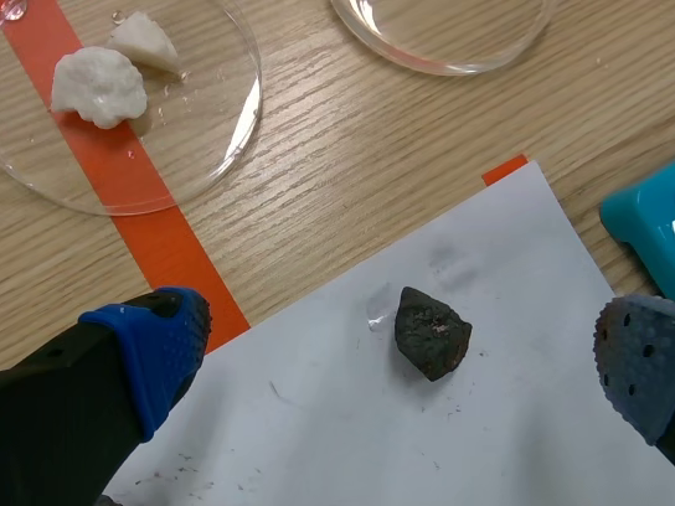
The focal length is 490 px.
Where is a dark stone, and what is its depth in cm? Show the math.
Pixel: (432, 331)
Edge pixels: (397, 308), (460, 361)
Apparent size = sqrt((460 - 397)**2 + (361 - 308)**2) = 82 px
Physical size ~ 2.5 cm
Depth = focal length * physical size / apparent size = 490 * 2.5 / 82 = 14.9 cm
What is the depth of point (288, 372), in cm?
15.1
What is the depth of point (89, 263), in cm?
14.8
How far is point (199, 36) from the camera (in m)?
0.17
